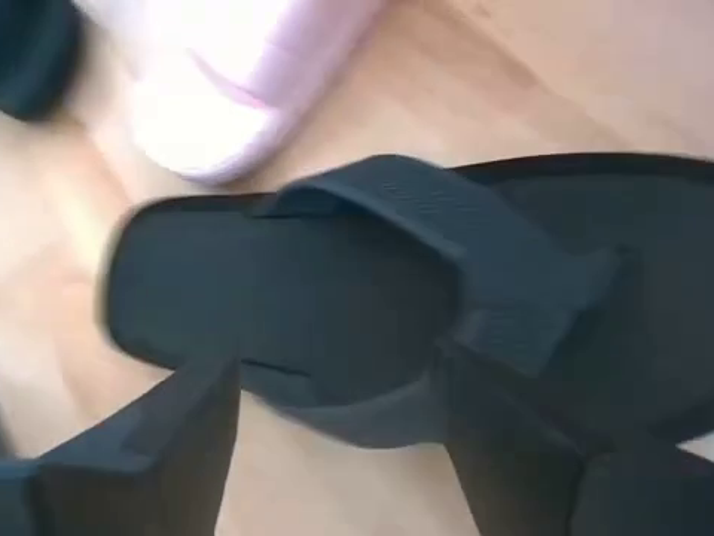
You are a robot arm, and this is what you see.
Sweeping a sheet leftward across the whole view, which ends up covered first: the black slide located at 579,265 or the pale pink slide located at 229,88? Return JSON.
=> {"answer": "the black slide"}
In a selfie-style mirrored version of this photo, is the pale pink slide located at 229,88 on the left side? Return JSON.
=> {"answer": "no"}
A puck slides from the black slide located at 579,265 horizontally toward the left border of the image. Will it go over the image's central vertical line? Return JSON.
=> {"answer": "yes"}
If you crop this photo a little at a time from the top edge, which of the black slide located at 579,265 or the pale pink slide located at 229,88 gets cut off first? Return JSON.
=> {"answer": "the pale pink slide"}
